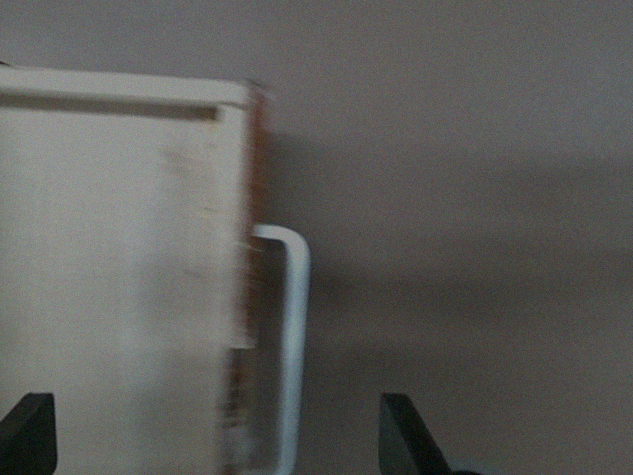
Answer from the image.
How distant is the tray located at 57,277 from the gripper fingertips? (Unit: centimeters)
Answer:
From the fingertips, the distance to the tray located at 57,277 comes to 20.8 cm.
